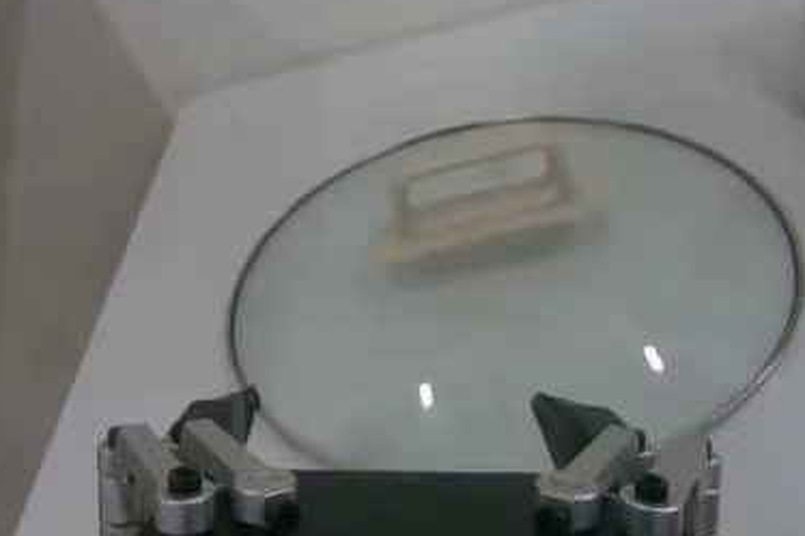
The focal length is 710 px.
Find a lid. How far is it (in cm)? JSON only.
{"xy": [556, 257], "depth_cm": 35.6}
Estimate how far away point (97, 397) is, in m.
0.362
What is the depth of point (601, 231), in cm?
36.2
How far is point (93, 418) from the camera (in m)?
0.348
